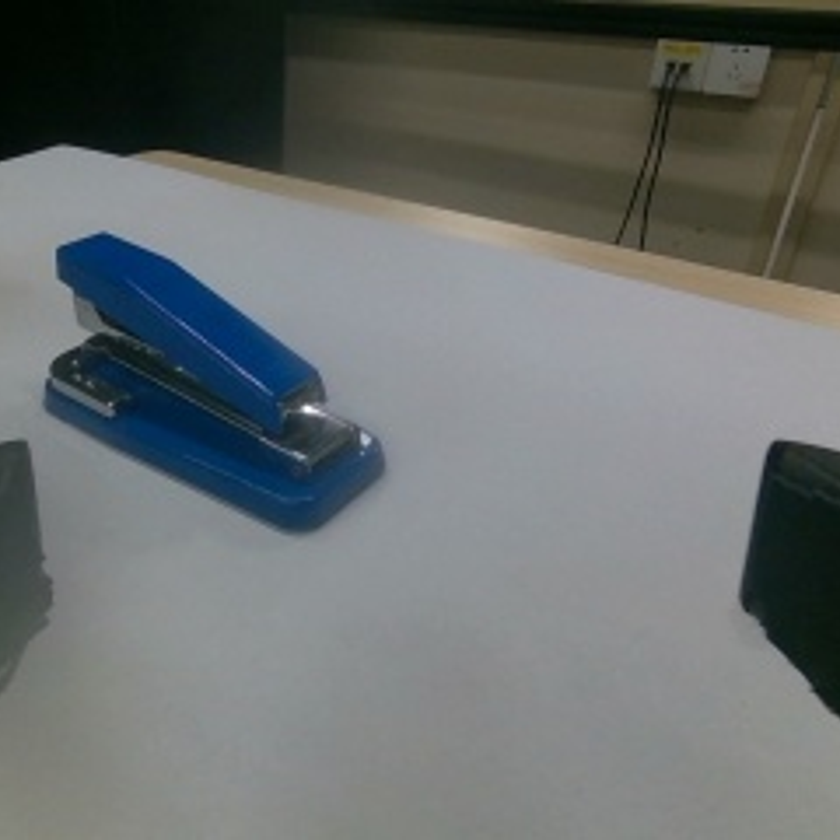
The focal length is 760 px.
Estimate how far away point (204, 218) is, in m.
0.480
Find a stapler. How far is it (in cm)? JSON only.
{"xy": [180, 383], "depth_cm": 26.3}
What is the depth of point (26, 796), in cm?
16.3
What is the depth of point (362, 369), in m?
0.316
